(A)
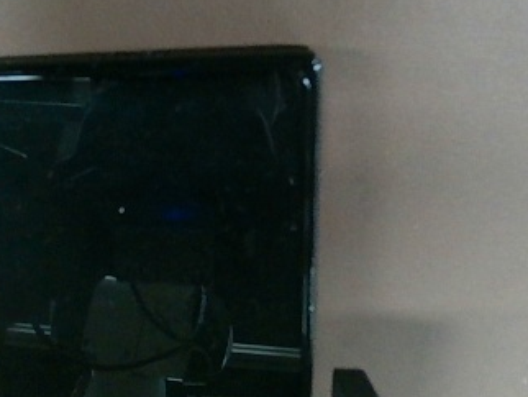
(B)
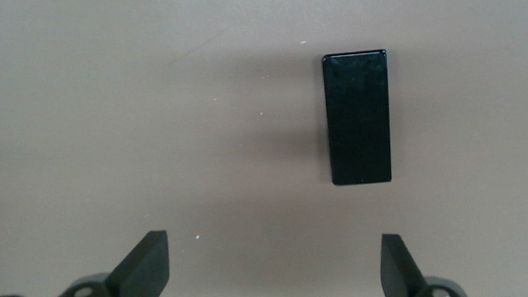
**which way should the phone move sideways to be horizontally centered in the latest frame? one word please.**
Left

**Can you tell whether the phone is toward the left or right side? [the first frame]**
Left

